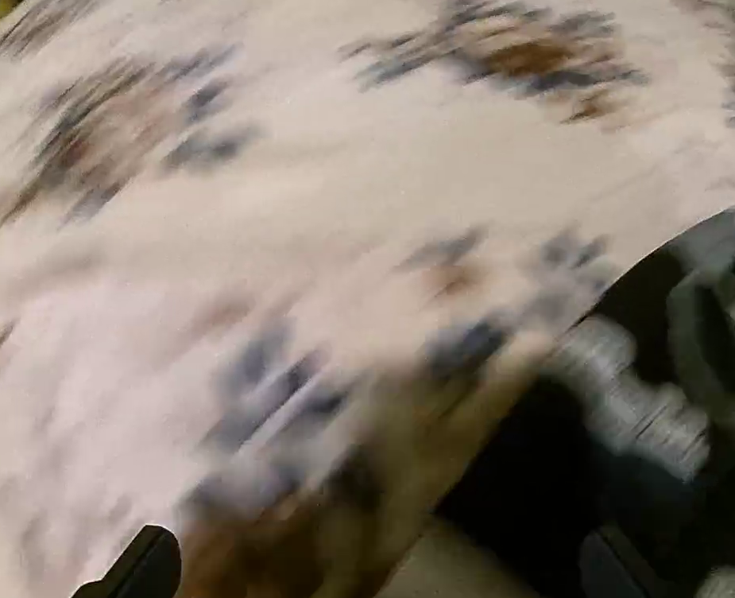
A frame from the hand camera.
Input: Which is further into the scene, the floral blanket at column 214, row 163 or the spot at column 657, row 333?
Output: the floral blanket at column 214, row 163
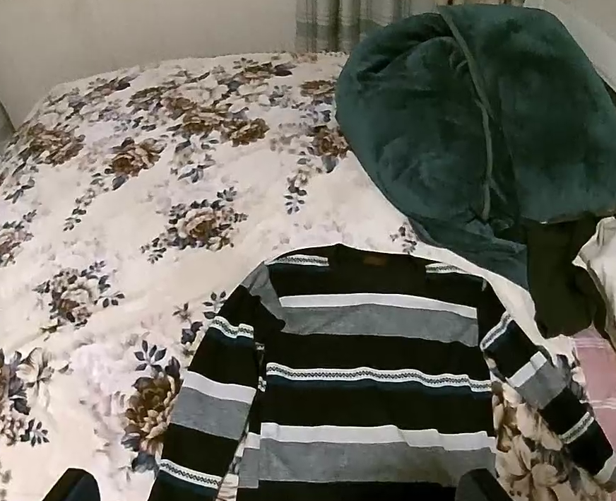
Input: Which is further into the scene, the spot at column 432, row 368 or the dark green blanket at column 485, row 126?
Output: the dark green blanket at column 485, row 126
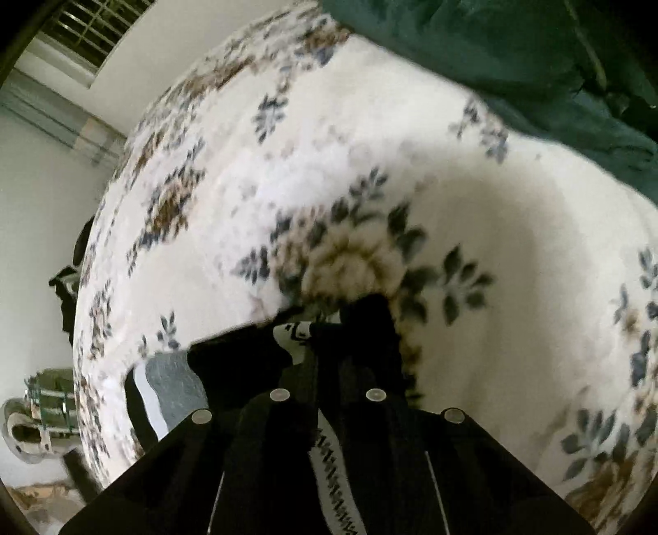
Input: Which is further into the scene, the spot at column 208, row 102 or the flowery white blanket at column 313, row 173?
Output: the spot at column 208, row 102
